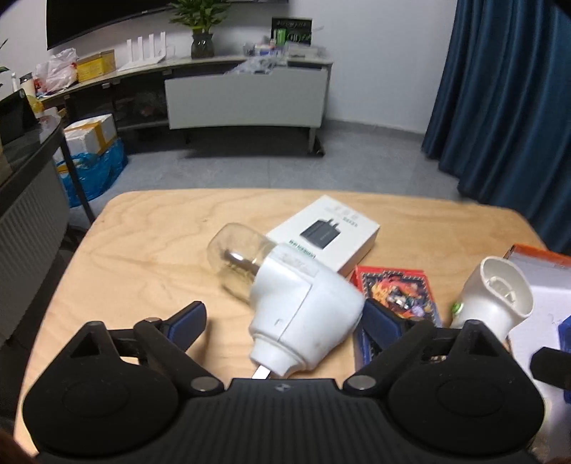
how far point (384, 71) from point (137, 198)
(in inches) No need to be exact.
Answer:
58 inches
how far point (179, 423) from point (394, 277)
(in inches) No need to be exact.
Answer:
7 inches
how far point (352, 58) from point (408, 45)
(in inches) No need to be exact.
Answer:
14 inches
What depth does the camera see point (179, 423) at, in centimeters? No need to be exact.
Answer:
4 centimeters
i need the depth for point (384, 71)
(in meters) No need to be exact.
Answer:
1.17 meters
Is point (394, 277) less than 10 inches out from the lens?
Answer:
yes
